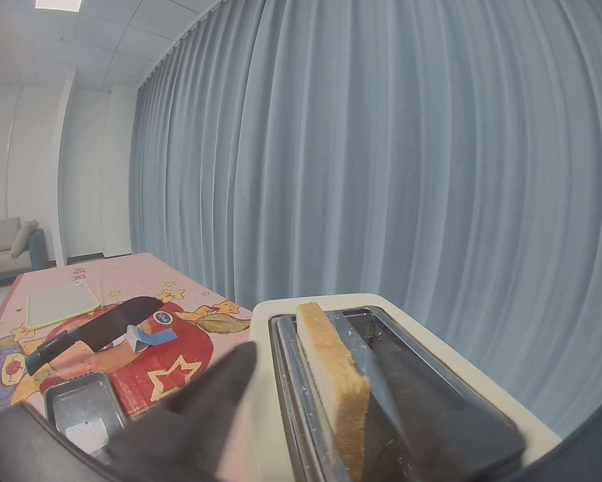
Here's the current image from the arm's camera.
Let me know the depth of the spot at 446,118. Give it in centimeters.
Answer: ~54 centimeters
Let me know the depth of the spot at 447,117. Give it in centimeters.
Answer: ~54 centimeters
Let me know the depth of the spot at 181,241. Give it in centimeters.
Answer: ~175 centimeters
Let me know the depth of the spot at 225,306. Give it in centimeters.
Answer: ~48 centimeters
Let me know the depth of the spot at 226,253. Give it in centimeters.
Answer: ~127 centimeters
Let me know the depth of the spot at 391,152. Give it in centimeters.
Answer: ~67 centimeters
